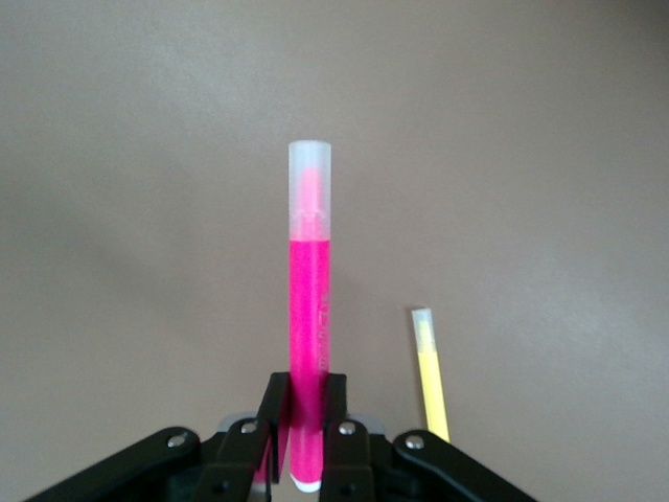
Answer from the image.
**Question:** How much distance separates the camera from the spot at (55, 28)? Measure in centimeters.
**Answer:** around 32.0cm

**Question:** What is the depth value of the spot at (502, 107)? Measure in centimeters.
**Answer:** around 33.6cm

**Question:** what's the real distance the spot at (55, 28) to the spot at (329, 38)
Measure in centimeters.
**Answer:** around 21.8cm

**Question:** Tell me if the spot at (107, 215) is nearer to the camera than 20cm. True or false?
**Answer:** false

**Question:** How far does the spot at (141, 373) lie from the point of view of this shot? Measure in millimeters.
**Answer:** around 332mm

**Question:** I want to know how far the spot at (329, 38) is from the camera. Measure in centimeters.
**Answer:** around 32.9cm

